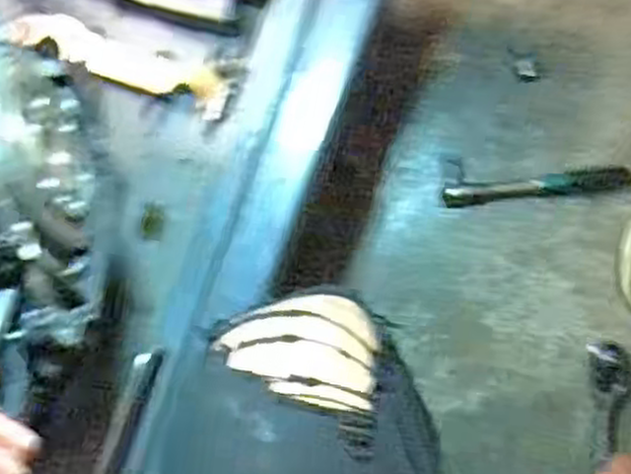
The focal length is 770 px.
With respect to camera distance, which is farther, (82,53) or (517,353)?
(517,353)

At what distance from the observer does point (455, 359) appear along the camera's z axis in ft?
2.04

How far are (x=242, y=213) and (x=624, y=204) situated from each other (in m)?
0.30

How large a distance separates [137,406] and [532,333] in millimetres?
319

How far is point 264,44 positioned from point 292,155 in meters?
0.07

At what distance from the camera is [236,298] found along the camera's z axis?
0.47 m

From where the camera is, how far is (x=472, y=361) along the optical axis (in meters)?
0.62

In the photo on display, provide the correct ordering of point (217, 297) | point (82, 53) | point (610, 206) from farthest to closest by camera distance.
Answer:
point (610, 206), point (82, 53), point (217, 297)

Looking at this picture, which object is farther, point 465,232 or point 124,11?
point 465,232

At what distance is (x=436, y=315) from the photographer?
62.6 centimetres

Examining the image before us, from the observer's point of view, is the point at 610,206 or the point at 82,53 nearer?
the point at 82,53

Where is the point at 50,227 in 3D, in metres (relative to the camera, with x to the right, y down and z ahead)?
(-0.105, -0.003, 0.313)

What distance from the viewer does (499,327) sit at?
2.032 ft

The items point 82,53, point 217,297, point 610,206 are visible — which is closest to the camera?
point 217,297

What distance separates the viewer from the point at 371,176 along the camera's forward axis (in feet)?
2.10

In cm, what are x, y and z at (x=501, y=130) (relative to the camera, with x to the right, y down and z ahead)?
(14.6, -8.1, 61.9)

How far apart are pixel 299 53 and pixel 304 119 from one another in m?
0.04

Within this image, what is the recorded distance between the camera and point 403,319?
0.63 meters

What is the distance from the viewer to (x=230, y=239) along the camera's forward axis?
18.89 inches

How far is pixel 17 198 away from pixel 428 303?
1.289 feet

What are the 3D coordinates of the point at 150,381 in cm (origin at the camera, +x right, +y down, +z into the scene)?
(-10.3, 9.1, 47.6)

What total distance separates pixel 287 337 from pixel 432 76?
0.31 metres

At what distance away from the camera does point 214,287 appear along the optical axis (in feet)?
1.56
